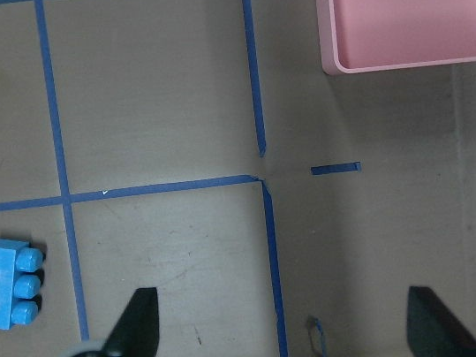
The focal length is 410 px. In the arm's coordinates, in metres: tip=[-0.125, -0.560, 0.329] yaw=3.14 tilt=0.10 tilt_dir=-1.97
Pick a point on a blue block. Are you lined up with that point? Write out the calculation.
Blue block: pixel (7, 290)
Spot straight below the gripper: (256, 188)
Gap right in the picture ≈ -0.288 m
Gap up in the picture ≈ -0.105 m
Picture right, in the arm's axes = (cos(yaw), sin(yaw)) = (cos(3.14), sin(3.14)) = (-1.000, 0.002)
Picture up, in the arm's axes = (-sin(yaw), cos(yaw)) = (-0.002, -1.000)
Move = gap right · picture right + gap up · picture up = -0.288 · (-1.000, 0.002) + (-0.105) · (-0.002, -1.000) = (0.288, 0.104) m
Goal = tip + move = (-0.125, -0.560) + (0.288, 0.104) = (0.163, -0.456) m
Distance to move = √(0.288² + 0.104²) = 0.306 m
Lined up (within 0.02 m)? 0.306 ≥ 0.02, so no
